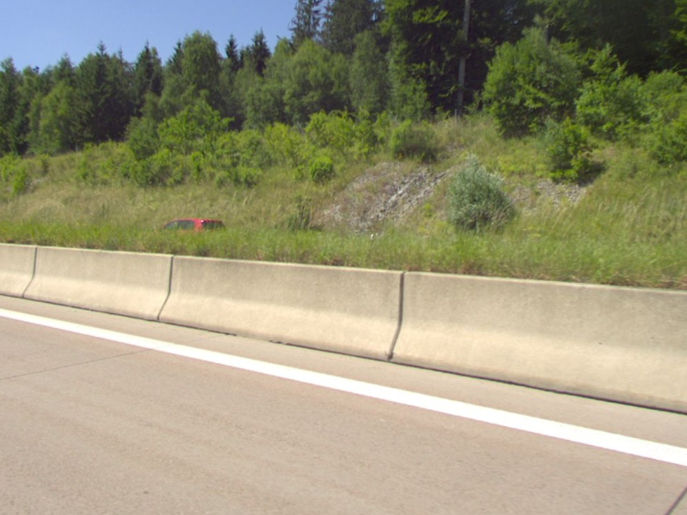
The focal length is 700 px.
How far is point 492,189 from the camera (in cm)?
3236

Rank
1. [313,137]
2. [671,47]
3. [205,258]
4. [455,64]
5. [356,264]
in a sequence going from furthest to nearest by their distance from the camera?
[455,64] > [313,137] > [671,47] > [205,258] > [356,264]

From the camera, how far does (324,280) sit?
7308 mm

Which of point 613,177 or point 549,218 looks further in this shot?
point 613,177

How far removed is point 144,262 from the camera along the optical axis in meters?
9.18

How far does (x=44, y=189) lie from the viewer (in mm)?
67673

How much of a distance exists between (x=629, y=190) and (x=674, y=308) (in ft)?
91.0

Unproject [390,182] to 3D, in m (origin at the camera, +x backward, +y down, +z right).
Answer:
(-41.70, -4.36, 2.74)

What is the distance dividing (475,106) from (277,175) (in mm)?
18774

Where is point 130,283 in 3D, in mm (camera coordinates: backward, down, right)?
(-9286, 341, -2871)

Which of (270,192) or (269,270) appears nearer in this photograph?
(269,270)

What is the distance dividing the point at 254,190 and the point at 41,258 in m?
36.3

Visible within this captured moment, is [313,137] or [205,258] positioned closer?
[205,258]

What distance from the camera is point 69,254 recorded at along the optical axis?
408 inches

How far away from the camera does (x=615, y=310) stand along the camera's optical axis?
18.2 feet

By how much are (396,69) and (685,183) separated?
146ft

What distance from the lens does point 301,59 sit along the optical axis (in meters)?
60.1

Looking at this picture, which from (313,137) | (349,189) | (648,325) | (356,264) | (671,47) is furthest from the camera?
(313,137)

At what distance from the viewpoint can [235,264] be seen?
8.18 meters

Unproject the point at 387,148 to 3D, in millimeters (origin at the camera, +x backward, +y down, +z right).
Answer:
(-46513, -7042, 2899)

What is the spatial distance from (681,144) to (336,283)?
3068cm

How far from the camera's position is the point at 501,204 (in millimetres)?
32289

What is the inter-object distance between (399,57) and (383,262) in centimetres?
5767
